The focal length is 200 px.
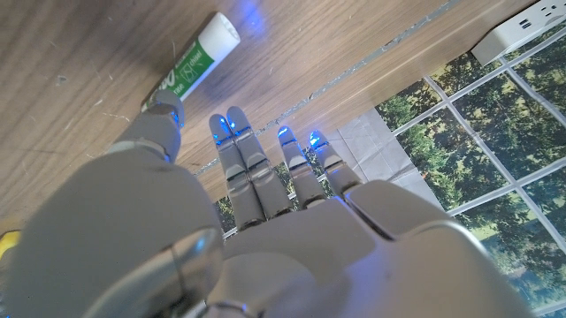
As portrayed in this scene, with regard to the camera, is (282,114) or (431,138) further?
(431,138)

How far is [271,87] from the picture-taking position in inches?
8.70

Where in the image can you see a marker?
(190,64)

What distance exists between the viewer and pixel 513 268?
0.40m

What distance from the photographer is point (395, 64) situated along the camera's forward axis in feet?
1.06

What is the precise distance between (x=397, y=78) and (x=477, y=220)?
1.065 feet

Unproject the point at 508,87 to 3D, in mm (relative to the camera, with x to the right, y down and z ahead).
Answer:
(486, -149, 420)

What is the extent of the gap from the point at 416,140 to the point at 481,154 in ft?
0.40

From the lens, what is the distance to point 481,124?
1.402 ft

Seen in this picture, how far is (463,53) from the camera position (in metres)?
0.45

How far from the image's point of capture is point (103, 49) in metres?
0.11

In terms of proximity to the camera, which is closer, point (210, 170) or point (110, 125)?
point (110, 125)

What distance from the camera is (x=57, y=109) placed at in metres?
0.13

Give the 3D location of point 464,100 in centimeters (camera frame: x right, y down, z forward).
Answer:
(41.6, -13.0, 44.3)

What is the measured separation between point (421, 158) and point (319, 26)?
42.6 centimetres

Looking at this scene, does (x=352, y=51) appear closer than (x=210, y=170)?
Yes

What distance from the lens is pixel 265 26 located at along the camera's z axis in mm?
148

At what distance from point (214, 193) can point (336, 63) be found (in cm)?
42.1
